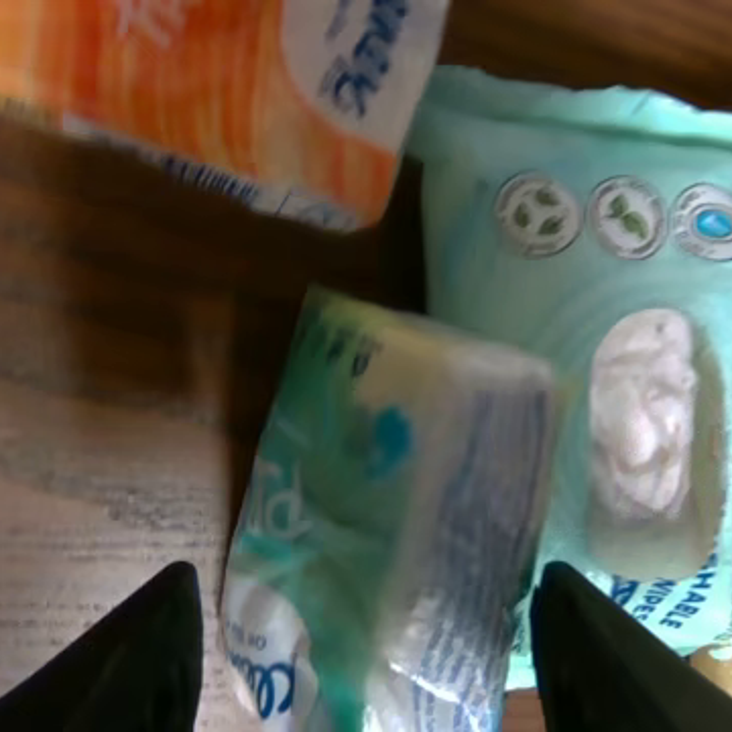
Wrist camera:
Which direction, left or right in the image, do you nudge the pale green soft plastic pouch at (615,200) to move it nearer the small orange packet at (259,92)? Answer in JSON. -> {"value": "left"}
If this image were shown on a transparent display and viewed from its back, is the small orange packet at (259,92) to the right or left of the pale green soft plastic pouch at (615,200)? Answer in JSON. -> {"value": "right"}
